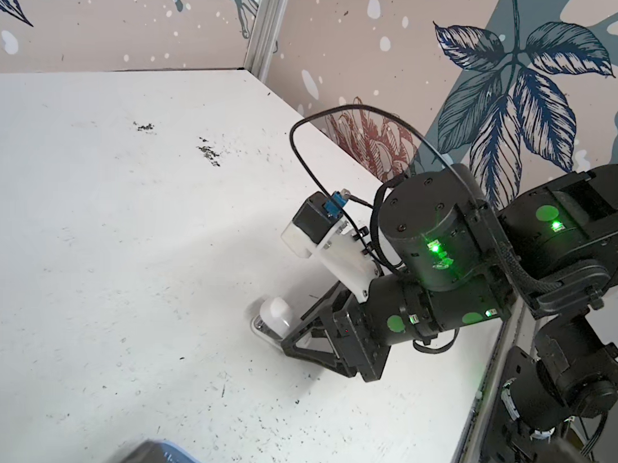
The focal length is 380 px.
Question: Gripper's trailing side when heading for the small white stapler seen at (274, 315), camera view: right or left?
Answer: right

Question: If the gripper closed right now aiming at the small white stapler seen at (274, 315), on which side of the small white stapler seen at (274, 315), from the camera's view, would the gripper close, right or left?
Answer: right

